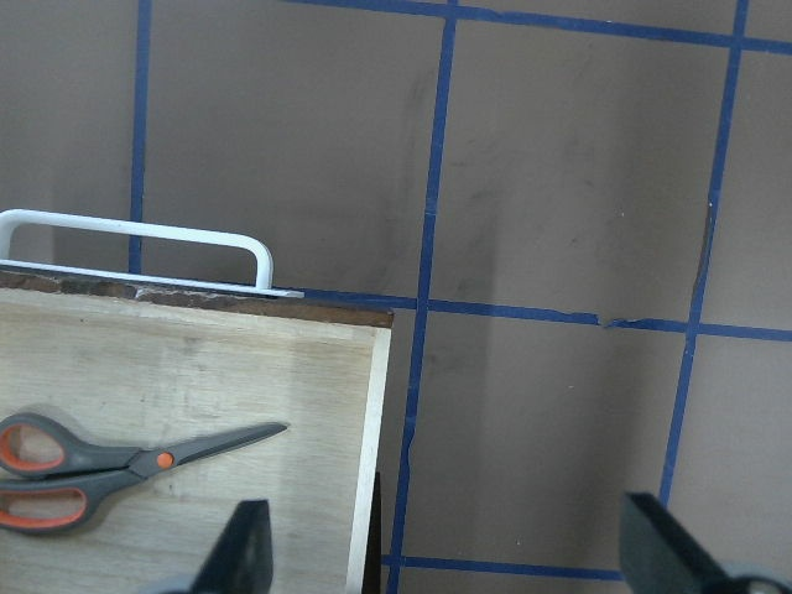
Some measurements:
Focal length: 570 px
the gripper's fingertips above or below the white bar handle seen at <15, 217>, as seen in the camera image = below
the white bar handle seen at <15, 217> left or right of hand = left
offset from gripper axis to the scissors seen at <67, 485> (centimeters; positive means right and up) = (-22.6, -8.2)
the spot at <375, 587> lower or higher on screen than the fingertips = lower
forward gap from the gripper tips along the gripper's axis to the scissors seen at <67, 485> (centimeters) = 20.1
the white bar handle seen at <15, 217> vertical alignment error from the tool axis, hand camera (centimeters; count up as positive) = 8.9
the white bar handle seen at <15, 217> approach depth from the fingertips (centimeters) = 18.4
